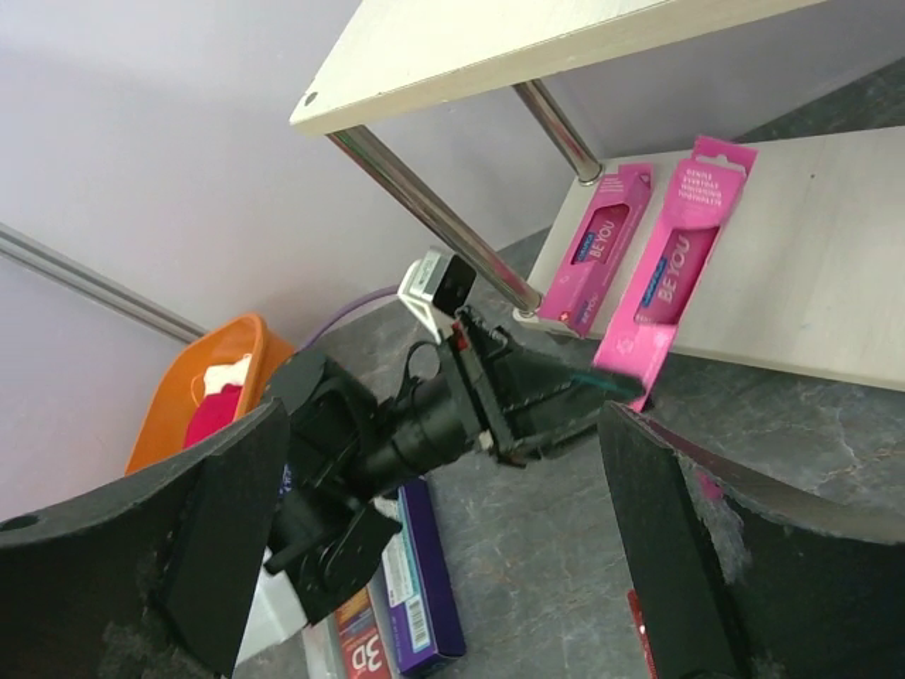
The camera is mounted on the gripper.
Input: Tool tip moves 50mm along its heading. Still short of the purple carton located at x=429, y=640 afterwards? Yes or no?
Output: no
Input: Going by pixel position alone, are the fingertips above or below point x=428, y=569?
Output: In the picture, the fingertips are above point x=428, y=569.
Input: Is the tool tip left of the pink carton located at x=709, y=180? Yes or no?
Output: yes
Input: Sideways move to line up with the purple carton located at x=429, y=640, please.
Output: 16mm left or so.
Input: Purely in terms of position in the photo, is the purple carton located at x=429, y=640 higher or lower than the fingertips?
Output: In the photo, the purple carton located at x=429, y=640 appears lower than the fingertips.
